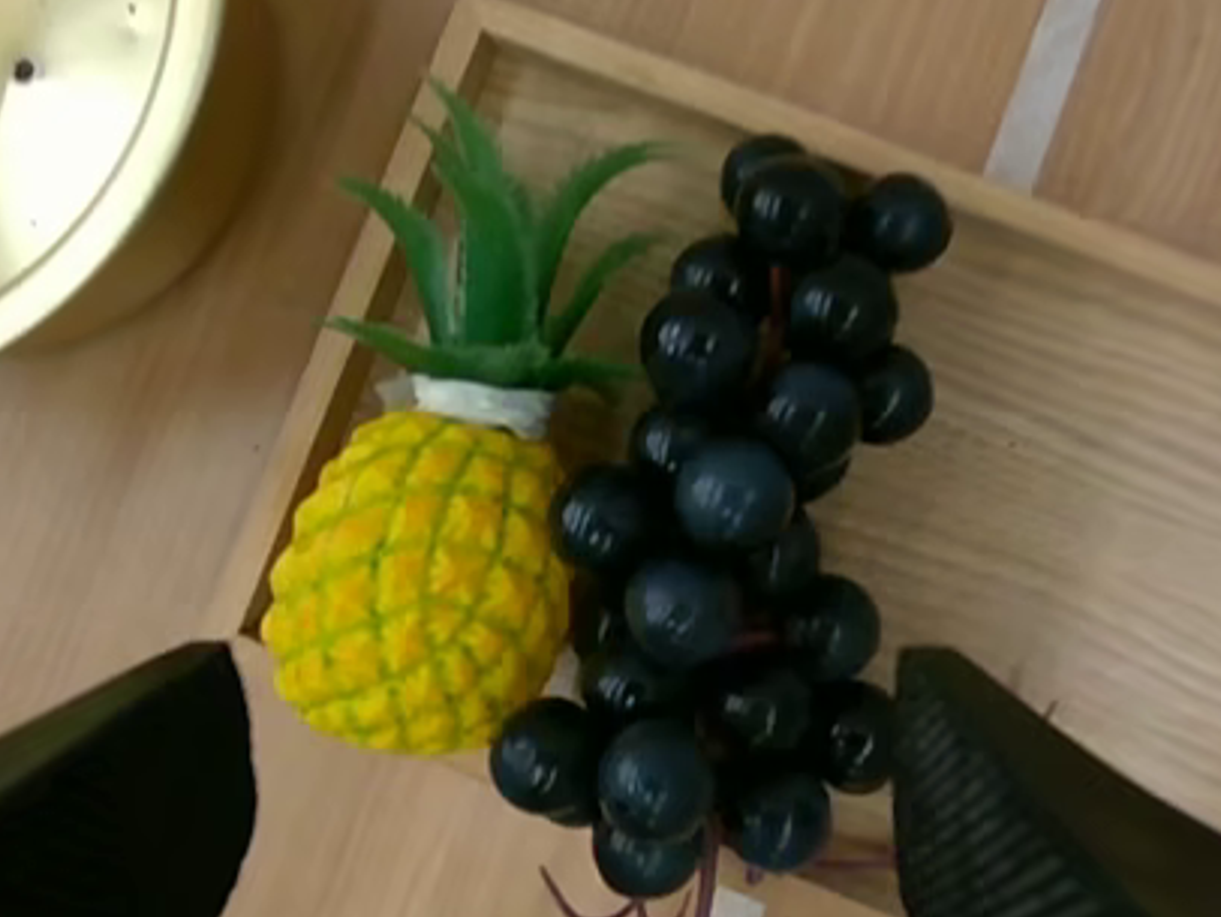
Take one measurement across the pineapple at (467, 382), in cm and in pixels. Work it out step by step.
Physical span: about 11.0 cm
Opposite edges: (397, 749), (508, 173)
Span in the image = sqrt((508 - 397)^2 + (749 - 173)^2) = 587 px
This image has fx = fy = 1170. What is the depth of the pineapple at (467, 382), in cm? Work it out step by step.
Distance from the camera = focal length * physical span / span in the image = 1170 * 11.0 / 587 = 21.9 cm
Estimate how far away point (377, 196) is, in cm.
22.3
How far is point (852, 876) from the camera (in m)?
0.25
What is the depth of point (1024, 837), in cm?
8.1
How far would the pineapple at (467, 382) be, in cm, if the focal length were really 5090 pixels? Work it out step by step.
Distance from the camera = focal length * physical span / span in the image = 5090 * 11.0 / 587 = 95.4 cm
